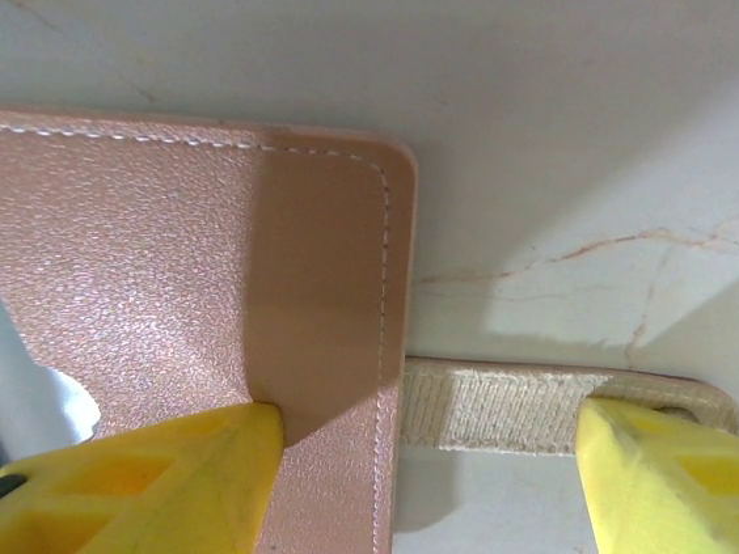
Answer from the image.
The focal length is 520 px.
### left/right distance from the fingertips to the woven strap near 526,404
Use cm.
Right by 1.8 centimetres

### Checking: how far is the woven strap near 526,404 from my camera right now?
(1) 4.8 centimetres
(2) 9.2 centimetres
(2)

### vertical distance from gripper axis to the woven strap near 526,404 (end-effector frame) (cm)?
Up by 0.5 centimetres

